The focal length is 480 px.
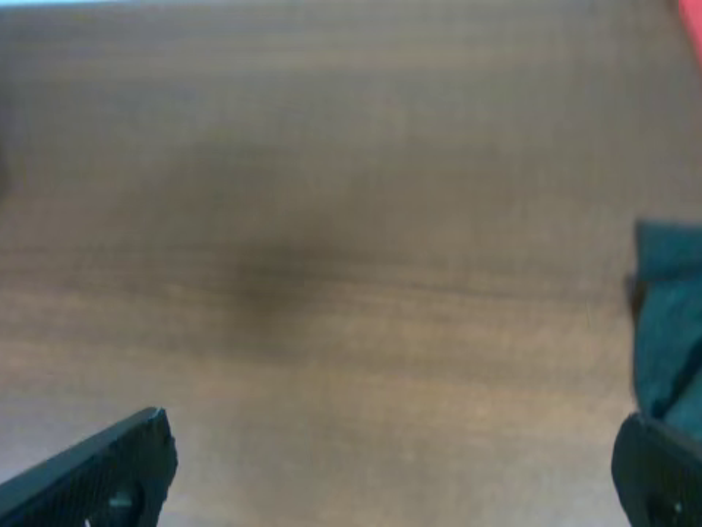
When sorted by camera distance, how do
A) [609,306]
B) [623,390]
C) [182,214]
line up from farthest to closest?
[182,214]
[609,306]
[623,390]

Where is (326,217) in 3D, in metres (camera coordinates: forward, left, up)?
(0.449, 0.021, 0.043)

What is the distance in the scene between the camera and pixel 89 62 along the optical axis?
0.635 m

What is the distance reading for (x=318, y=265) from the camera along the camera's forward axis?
427mm

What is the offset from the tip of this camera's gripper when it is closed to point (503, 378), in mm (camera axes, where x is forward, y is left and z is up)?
(254, -107, -52)

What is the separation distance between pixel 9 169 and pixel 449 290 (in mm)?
521

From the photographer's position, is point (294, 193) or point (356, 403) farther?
point (294, 193)

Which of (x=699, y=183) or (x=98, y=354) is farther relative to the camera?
(x=98, y=354)

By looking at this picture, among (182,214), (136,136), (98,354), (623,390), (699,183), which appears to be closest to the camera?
(623,390)

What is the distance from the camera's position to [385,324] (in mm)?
388

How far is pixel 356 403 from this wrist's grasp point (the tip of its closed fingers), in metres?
0.280

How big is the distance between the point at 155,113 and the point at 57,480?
56.6 cm

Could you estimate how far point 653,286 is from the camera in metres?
0.345

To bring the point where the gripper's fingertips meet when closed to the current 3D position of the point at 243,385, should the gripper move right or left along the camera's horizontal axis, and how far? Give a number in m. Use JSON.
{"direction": "left", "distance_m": 0.094}

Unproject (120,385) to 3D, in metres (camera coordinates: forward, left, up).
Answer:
(0.416, 0.192, -0.103)

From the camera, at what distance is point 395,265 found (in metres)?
0.410

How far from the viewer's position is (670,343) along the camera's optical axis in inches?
12.80

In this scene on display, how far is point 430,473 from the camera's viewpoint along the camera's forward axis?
0.331m

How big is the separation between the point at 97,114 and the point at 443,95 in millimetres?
407

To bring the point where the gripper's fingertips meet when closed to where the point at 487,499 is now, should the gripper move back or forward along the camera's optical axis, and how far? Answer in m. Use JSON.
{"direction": "forward", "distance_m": 0.221}

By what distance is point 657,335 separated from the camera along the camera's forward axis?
331 millimetres

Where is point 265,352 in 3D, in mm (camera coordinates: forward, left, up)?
(400, 69, -73)

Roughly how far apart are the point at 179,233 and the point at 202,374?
0.483ft

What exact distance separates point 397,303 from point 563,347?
0.135 metres

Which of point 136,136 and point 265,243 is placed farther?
point 136,136

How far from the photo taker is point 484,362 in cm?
35.6

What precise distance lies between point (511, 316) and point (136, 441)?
326 mm
